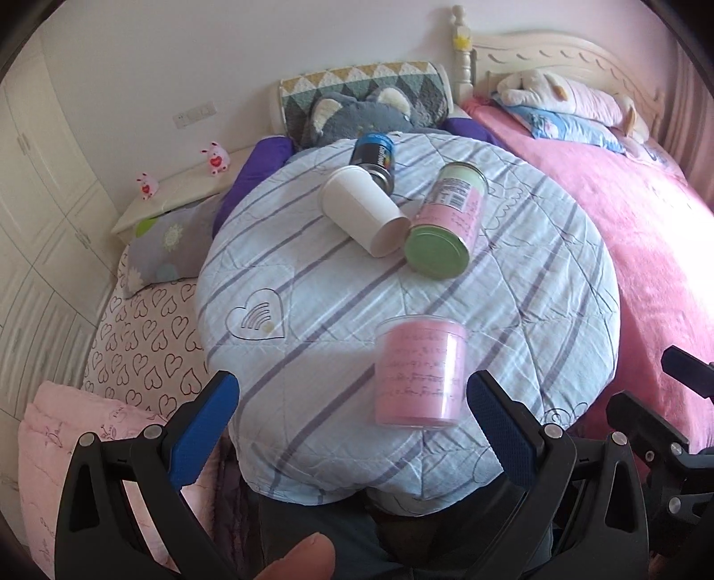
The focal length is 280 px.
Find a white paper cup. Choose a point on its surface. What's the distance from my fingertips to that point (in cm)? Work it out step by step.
Where the fingertips would meet: at (350, 365), depth ≈ 13.1 cm
White paper cup: at (350, 198), depth ≈ 27.2 cm
Forward = object depth − fingertip depth = 27.2 − 13.1 = 14.1 cm
Right of the fingertips ≈ 0.1 cm
Down from the fingertips ≈ -13.3 cm
Total distance = √(forward² + right² + down²) = √(14.1² + 0.1² + (-13.3)²) = 19.4 cm
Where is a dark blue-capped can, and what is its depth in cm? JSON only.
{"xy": [373, 151], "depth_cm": 32.8}
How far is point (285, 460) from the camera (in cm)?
21.2
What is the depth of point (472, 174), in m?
0.264
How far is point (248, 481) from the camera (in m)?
0.283
